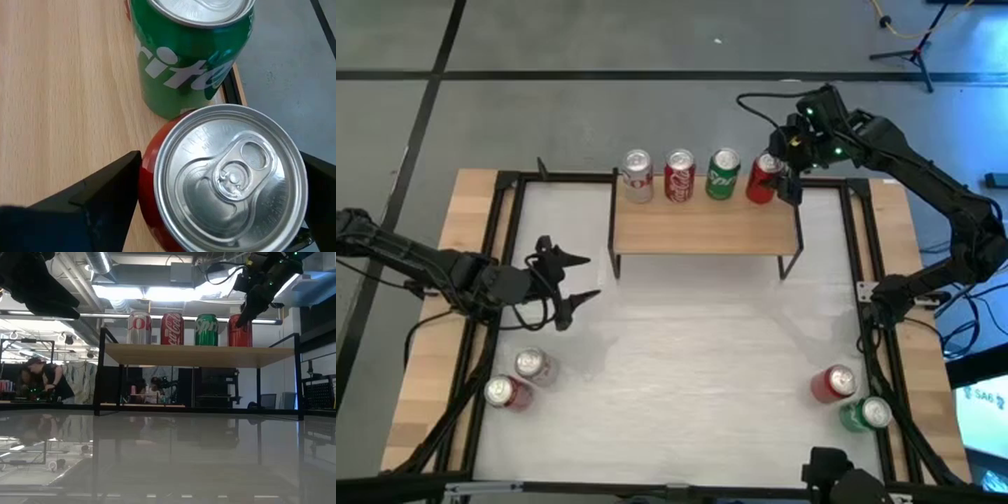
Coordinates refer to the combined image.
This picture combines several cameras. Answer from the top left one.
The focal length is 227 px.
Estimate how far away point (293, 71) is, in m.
1.256
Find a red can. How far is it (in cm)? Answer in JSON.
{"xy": [177, 231], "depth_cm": 7.1}
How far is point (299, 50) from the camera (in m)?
1.308
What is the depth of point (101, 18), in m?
0.236
